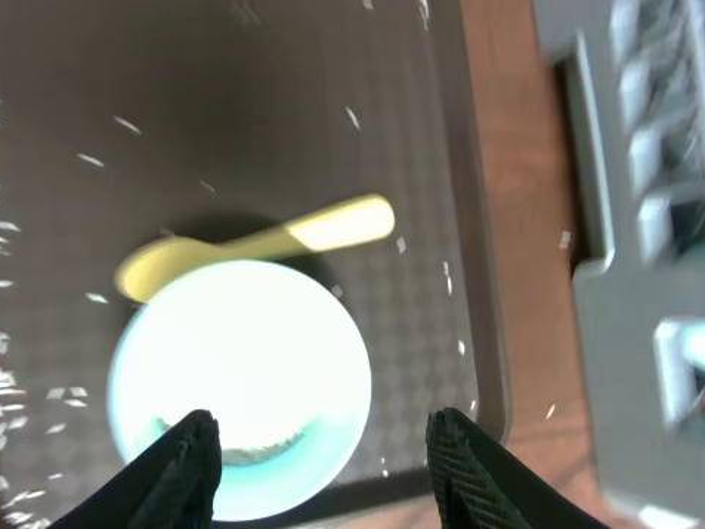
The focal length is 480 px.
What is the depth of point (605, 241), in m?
0.304
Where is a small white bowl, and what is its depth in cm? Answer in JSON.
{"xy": [243, 346], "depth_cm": 26.6}
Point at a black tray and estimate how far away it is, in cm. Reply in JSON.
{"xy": [288, 101], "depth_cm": 29.0}
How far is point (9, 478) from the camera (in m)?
0.240
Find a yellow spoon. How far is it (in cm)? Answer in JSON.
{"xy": [353, 223], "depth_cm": 29.1}
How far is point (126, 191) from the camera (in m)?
0.264
